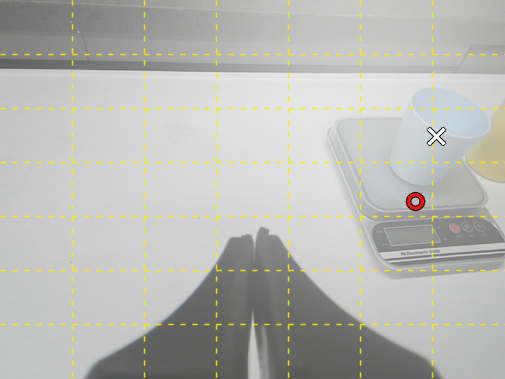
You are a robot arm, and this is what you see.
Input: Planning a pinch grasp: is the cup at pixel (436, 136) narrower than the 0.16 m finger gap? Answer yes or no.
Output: yes
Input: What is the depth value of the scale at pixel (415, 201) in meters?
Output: 0.402 m
